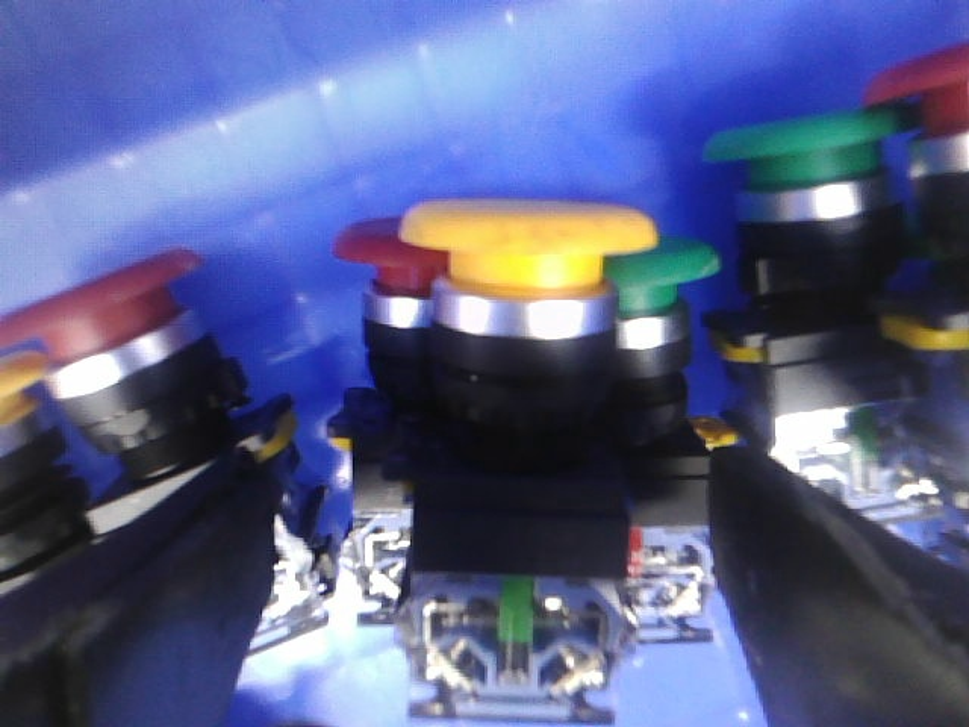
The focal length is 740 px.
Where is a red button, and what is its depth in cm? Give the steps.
Position in the image: (96, 317)
Edges: (92, 282), (117, 345)
Span in the image = √((117 - 92)² + (345 - 282)²) = 68 px
True span ≈ 1.2 cm
Depth = focal length × true span / span in the image = 740 × 1.2 / 68 = 13.1 cm
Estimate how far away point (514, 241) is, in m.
0.10
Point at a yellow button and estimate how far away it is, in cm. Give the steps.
Position in the image: (512, 249)
Edges: (433, 248), (645, 248)
Span in the image = 645 - 433 = 212 px
True span ≈ 3.0 cm
Depth = focal length × true span / span in the image = 740 × 3.0 / 212 = 10.5 cm
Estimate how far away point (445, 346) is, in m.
0.11
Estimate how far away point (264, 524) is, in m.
0.10
